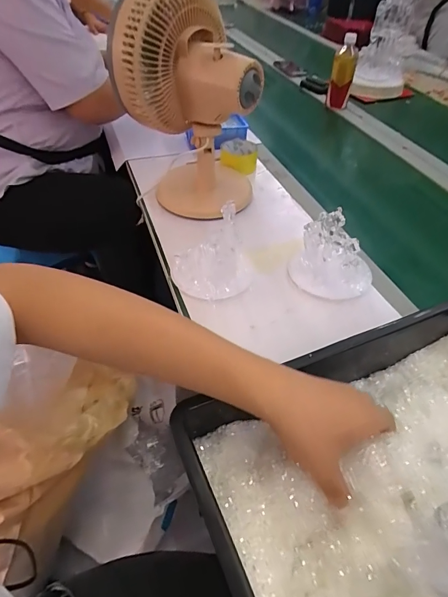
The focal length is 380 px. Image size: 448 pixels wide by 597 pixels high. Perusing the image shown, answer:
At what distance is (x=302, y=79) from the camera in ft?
4.24

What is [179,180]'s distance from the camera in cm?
75.1

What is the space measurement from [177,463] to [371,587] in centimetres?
66.2

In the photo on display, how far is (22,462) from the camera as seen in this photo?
0.63m

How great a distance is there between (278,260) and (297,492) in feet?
1.23

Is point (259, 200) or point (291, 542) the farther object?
point (259, 200)

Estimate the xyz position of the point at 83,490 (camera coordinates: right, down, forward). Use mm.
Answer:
(-311, 426, 852)

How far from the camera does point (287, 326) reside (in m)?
0.55

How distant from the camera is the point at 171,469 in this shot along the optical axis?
2.998 ft

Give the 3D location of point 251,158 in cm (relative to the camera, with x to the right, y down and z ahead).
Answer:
(6.0, -30.7, 84.0)

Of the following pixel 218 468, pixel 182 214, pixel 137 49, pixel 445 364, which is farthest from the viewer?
pixel 182 214

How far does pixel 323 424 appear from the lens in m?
0.32

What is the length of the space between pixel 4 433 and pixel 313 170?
1.09 metres

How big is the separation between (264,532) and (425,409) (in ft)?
0.73

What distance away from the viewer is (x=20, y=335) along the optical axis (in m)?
0.33

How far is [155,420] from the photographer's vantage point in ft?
2.72

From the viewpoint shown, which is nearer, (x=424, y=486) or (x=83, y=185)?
(x=424, y=486)

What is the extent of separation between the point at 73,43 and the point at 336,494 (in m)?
0.87

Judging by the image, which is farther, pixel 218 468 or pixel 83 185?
pixel 83 185

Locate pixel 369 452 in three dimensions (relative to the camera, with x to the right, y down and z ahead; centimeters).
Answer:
(13.3, 14.1, 35.1)

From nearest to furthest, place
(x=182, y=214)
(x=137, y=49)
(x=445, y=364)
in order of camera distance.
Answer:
(x=445, y=364), (x=137, y=49), (x=182, y=214)

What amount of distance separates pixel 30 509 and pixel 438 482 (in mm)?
644

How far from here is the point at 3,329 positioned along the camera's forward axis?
294 mm
